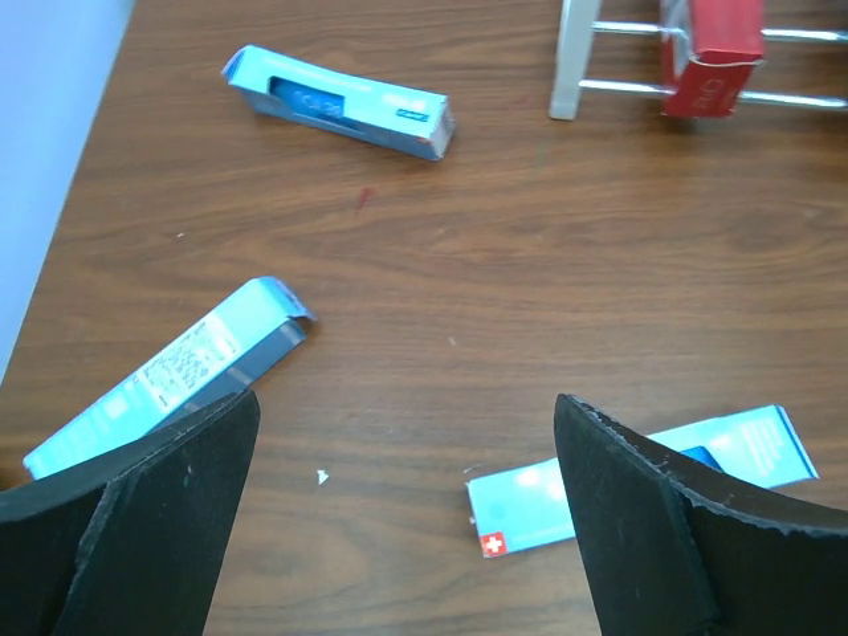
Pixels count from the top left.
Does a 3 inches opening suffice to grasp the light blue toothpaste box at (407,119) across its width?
Yes.
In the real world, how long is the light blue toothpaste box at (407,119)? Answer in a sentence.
In the real world, the longest dimension of the light blue toothpaste box at (407,119) is about 6.9 inches.
